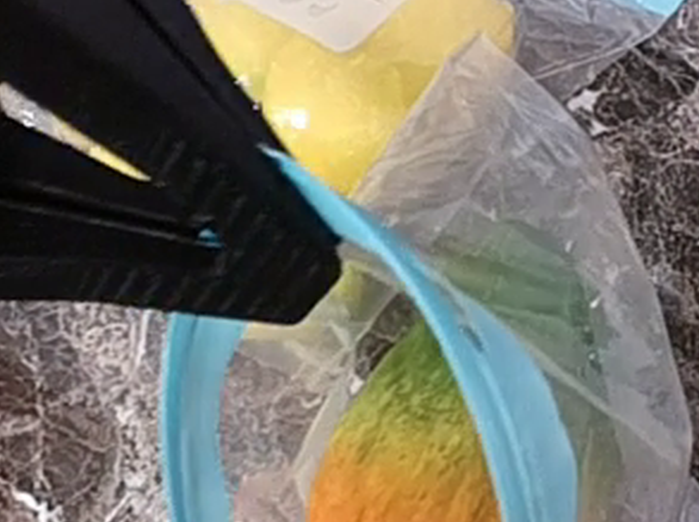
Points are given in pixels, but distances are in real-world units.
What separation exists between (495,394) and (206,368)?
55 millimetres

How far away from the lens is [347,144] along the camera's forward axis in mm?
235

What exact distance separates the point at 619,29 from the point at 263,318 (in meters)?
0.174

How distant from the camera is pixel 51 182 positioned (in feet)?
0.385

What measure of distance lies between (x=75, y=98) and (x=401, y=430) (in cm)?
8.7

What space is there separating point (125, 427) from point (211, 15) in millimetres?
149

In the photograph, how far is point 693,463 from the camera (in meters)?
0.209

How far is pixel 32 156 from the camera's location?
0.121 m

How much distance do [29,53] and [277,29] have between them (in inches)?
6.68

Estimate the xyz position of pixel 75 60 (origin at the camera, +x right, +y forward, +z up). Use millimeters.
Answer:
(-30, 84, 22)

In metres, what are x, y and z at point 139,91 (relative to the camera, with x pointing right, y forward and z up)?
(-0.024, 0.089, 0.019)

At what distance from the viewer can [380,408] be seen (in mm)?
152

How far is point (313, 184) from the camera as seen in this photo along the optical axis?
0.346 feet

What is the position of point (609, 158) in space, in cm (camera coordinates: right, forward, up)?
(8.3, 25.1, 3.3)

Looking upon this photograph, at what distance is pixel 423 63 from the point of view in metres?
0.229

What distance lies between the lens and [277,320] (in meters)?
0.118

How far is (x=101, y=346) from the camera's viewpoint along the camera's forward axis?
0.306 metres
